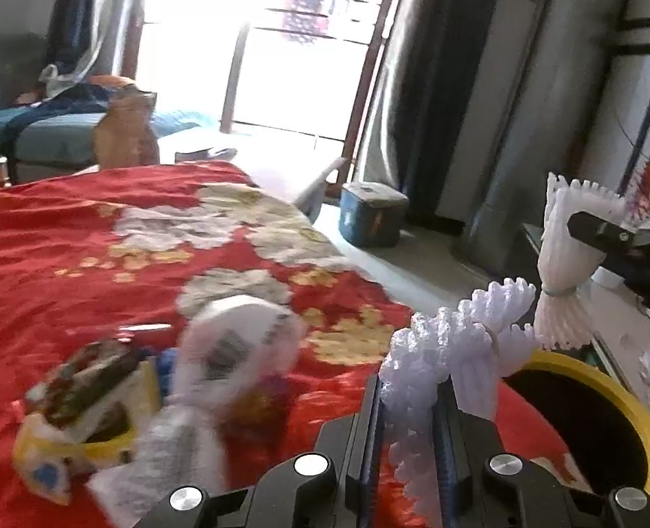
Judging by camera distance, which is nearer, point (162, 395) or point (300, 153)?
point (162, 395)

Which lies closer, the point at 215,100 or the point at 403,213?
the point at 403,213

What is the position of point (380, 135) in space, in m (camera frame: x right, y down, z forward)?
(0.262, -0.657, 1.990)

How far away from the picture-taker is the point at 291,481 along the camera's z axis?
0.070 m

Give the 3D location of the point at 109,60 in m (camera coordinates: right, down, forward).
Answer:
(-1.458, -1.304, 2.129)

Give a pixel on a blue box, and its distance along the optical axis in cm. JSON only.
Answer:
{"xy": [372, 213], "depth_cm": 181.9}

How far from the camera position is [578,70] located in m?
1.420

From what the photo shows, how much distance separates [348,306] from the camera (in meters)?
0.391

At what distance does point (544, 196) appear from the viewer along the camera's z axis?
1.709m

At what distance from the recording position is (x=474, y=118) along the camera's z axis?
1899 mm

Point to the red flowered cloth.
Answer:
(41, 282)

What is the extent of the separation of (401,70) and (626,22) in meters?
1.167

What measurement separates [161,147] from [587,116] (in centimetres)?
184.3

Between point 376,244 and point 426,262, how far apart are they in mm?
248

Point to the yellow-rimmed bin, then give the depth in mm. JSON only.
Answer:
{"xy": [635, 407], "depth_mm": 396}

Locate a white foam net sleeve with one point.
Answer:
(457, 354)

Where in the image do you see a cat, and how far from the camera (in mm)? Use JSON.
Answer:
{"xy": [125, 134], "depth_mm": 898}

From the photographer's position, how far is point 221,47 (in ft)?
7.256

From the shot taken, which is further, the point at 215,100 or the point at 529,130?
the point at 215,100

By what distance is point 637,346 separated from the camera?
678mm

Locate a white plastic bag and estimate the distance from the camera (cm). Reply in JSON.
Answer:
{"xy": [206, 394], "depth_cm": 19.4}

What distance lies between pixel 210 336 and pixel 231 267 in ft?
0.689

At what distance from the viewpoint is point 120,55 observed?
7.220 feet
